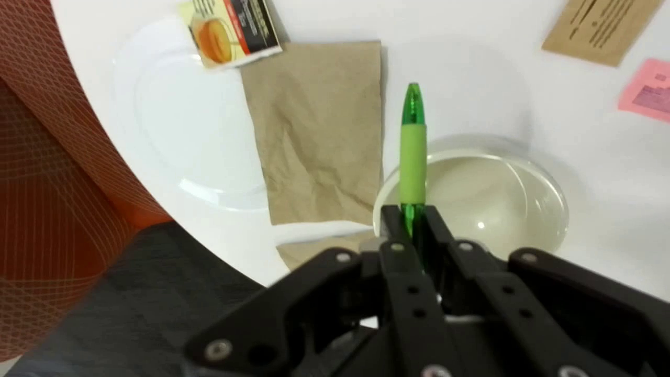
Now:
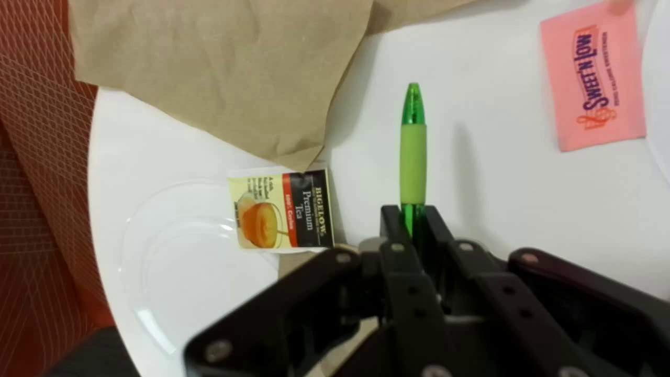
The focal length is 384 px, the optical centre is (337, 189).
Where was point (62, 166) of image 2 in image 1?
[48, 82]
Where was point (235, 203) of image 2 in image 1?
[189, 27]
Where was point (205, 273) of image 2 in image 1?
[188, 106]
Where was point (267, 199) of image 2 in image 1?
[213, 14]
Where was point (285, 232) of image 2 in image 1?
[236, 42]
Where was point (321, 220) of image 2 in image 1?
[262, 21]
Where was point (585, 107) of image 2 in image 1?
out of view
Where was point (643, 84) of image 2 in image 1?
out of view
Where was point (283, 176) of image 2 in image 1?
out of view
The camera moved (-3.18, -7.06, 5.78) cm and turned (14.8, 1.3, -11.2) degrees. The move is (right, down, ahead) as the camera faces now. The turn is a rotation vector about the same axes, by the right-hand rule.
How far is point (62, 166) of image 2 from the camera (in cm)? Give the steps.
In image 1: (48, 82)
Lens distortion: small
Without the rotation = (48, 82) rotated by (-14.8, -1.3, 11.2) degrees = (66, 130)
Disparity in y = 130 − 166 = -36 px
Pixels from centre = 130 − 189 = -59 px
Depth = (focal length × move down − pixels from centre × move ahead) / disparity = (384 × (-7.06) − (-59) × 5.78) / (-36) = (-2711.04 − (-341.02)) / (-36) = -2370.02 / (-36) = 65.8 cm
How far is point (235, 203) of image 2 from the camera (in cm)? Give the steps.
In image 1: (189, 27)
Lens distortion: small
Without the rotation = (189, 27) rotated by (-14.8, -1.3, 11.2) degrees = (214, 109)
Disparity in y = 109 − 203 = -94 px
Pixels from centre = 109 − 189 = -80 px
Depth = (focal length × move down − pixels from centre × move ahead) / disparity = (384 × (-7.06) − (-80) × 5.78) / (-94) = (-2711.04 − (-462.4)) / (-94) = -2248.64 / (-94) = 23.9 cm
